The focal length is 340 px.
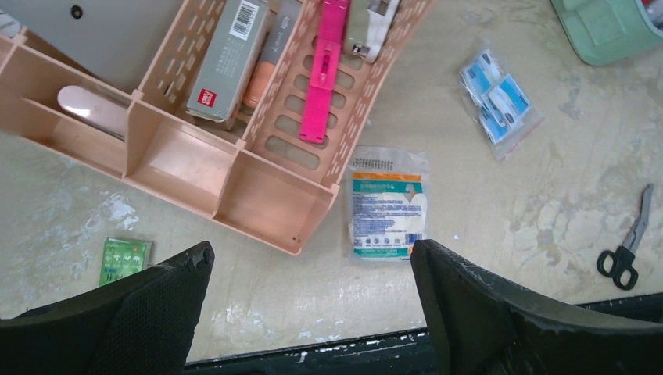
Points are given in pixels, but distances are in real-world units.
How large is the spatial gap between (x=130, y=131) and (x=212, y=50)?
0.09m

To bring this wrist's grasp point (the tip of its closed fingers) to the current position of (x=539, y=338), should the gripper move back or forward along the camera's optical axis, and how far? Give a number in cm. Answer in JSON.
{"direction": "back", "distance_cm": 8.1}

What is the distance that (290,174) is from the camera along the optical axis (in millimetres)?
260

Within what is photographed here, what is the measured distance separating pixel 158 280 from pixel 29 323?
41mm

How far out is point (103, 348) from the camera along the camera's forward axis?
3.08 inches

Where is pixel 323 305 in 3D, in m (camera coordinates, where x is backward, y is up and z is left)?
(-0.350, -0.120, 0.014)

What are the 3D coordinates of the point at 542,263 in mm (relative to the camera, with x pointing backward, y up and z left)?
(-407, -89, -252)

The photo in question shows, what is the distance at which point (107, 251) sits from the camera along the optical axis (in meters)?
0.30

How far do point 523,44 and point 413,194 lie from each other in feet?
0.79

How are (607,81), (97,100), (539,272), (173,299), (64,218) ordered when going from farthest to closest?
(607,81) > (539,272) > (64,218) > (97,100) > (173,299)

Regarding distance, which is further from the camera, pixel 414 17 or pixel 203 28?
pixel 203 28

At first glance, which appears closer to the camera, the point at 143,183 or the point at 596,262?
the point at 143,183

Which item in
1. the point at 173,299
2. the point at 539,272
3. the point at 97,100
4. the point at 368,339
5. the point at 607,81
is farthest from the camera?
the point at 607,81

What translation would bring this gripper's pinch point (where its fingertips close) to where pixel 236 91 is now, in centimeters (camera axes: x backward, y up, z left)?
(-13.3, 10.8, 7.6)

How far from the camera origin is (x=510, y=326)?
7.7 centimetres

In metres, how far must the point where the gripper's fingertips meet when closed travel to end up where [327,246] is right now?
0.21

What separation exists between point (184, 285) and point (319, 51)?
28.2cm

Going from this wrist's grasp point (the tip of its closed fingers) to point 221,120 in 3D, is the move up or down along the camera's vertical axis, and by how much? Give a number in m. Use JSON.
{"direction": "up", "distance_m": 0.083}

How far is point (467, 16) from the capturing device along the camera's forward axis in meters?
0.40

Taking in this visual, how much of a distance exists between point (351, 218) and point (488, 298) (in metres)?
0.26

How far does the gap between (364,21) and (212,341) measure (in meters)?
0.35

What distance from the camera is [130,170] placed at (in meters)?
0.28

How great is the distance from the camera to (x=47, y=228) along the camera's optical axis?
0.30m

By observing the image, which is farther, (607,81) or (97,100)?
(607,81)

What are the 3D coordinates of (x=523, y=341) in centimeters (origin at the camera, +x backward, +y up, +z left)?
(-7.3, -3.3, -4.1)

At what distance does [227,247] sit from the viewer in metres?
0.33

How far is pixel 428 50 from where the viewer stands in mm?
384
